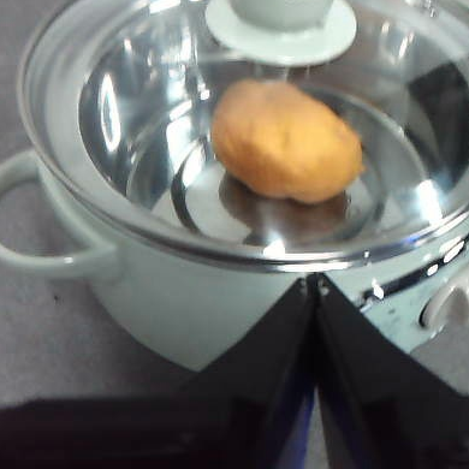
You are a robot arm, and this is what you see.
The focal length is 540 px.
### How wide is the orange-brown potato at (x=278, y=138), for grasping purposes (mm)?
65 mm.

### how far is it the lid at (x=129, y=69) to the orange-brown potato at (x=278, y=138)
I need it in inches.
3.8 in.

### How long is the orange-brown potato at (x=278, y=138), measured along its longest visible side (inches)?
3.7 in.

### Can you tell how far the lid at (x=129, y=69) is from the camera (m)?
0.318 m.

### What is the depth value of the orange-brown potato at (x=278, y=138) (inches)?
12.0 in.

